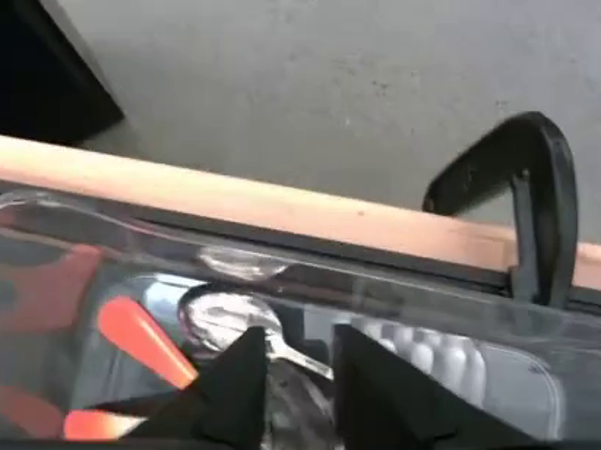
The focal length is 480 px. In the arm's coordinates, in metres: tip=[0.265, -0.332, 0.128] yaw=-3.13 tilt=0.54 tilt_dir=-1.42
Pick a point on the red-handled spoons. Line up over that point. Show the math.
Red-handled spoons: pixel (130, 336)
Going straight down, the gripper lands at: (293, 348)
Error right in the picture ≈ -0.078 m
Error up in the picture ≈ 0.006 m
Picture right, in the arm's axes = (cos(yaw), sin(yaw)) = (cos(-3.13), sin(-3.13)) = (-1.000, -0.012)
Picture up, in the arm's axes = (-sin(yaw), cos(yaw)) = (0.012, -1.000)
Move = error right × picture right + error up × picture up = -0.078 × (-1.000, -0.012) + 0.006 × (0.012, -1.000) = (0.078, -0.005) m
New position = tip + move = (0.265, -0.332) + (0.078, -0.005) = (0.343, -0.337) m
Distance to move = √(0.078² + (-0.005)²) = 0.078 m
Lined up to begin with (within 0.02 m)? 0.078 ≥ 0.02, so no
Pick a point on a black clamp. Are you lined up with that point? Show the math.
Black clamp: pixel (512, 174)
Going straight down, the gripper lands at: (293, 348)
Error right in the picture ≈ 0.102 m
Error up in the picture ≈ 0.079 m
Picture right, in the arm's axes = (cos(yaw), sin(yaw)) = (cos(-3.13), sin(-3.13)) = (-1.000, -0.012)
Picture up, in the arm's axes = (-sin(yaw), cos(yaw)) = (0.012, -1.000)
Move = error right × picture right + error up × picture up = 0.102 × (-1.000, -0.012) + 0.079 × (0.012, -1.000) = (-0.101, -0.080) m
New position = tip + move = (0.265, -0.332) + (-0.101, -0.080) = (0.164, -0.412) m
Distance to move = √((-0.101)² + (-0.080)²) = 0.129 m
Lined up (within 0.02 m)? 0.129 ≥ 0.02, so no
